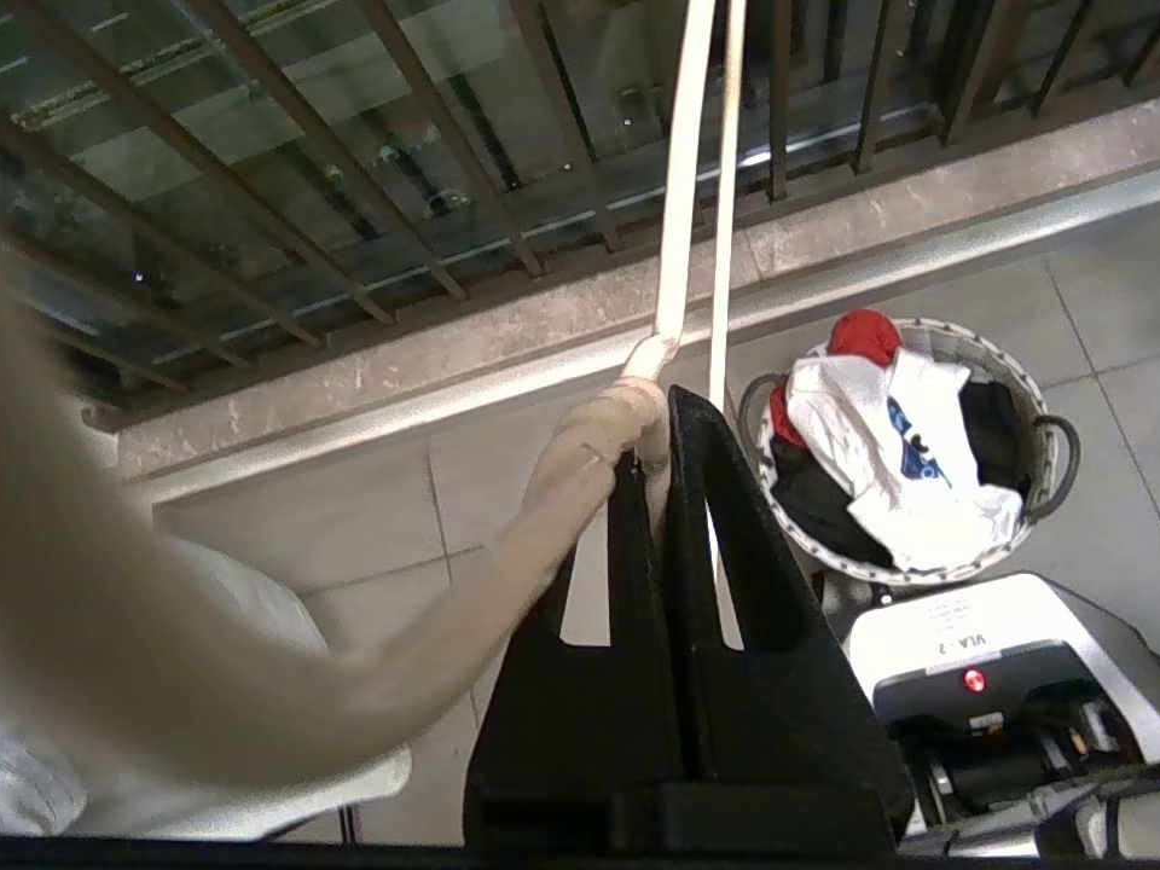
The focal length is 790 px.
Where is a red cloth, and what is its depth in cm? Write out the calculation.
Pixel: (863, 336)
Edges: (832, 327), (900, 344)
Apparent size = √((900 - 832)² + (344 - 327)²) = 70 px
Real size ≈ 9.0 cm
Depth = focal length · real size / apparent size = 790 · 9.0 / 70 = 101.6 cm
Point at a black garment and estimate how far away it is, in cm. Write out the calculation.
Pixel: (815, 503)
Edges: (773, 457), (874, 564)
Apparent size = √((874 - 773)² + (564 - 457)²) = 147 px
Real size ≈ 19.2 cm
Depth = focal length · real size / apparent size = 790 · 19.2 / 147 = 103.2 cm
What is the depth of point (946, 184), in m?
1.135
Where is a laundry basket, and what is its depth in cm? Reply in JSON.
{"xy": [949, 342], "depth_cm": 106.0}
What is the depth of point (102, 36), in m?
0.723
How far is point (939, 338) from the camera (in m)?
1.071
